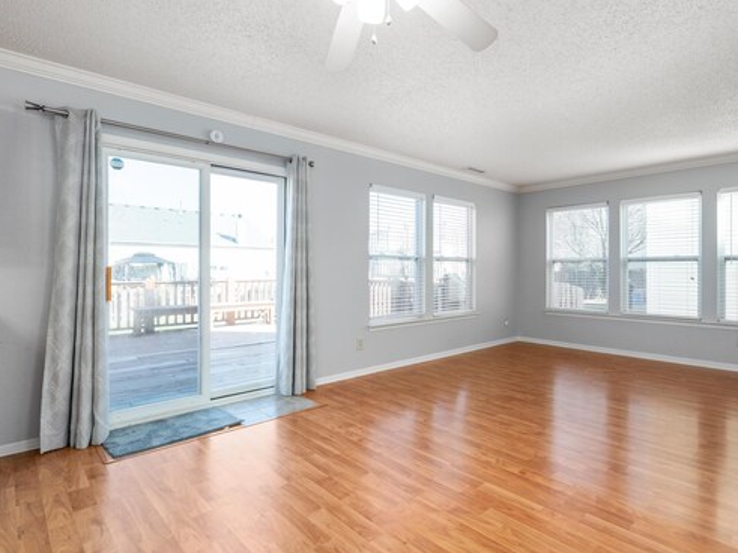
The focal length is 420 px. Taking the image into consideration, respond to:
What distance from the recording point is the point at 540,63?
278cm

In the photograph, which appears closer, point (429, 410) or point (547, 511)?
point (547, 511)

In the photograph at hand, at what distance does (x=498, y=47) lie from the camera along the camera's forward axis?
102 inches

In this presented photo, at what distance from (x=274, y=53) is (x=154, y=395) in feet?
9.78

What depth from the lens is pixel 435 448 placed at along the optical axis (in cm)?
301

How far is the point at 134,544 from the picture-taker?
6.83 feet

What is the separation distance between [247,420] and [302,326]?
3.39 feet

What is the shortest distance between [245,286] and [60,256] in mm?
1528

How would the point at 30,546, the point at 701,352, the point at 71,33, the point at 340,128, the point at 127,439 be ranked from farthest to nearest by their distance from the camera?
1. the point at 701,352
2. the point at 340,128
3. the point at 127,439
4. the point at 71,33
5. the point at 30,546

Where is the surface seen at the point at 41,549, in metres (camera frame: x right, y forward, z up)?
(-1.49, 2.08, -1.24)

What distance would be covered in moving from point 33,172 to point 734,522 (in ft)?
15.7

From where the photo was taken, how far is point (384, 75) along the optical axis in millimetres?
3084

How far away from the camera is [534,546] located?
6.34 ft

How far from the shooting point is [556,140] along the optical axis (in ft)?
14.7

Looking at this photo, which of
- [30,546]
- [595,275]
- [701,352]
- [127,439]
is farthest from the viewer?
[595,275]

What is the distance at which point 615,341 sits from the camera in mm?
5967

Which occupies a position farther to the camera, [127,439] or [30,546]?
[127,439]

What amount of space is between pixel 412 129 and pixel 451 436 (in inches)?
118

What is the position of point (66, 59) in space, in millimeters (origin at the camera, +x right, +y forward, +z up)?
(-2089, 3021, 1520)

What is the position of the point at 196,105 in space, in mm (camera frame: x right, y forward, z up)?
(-1510, 3757, 1514)

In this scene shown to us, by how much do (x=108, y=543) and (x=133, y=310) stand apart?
198 centimetres

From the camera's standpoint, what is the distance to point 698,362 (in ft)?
17.0

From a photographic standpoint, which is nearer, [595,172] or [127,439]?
[127,439]
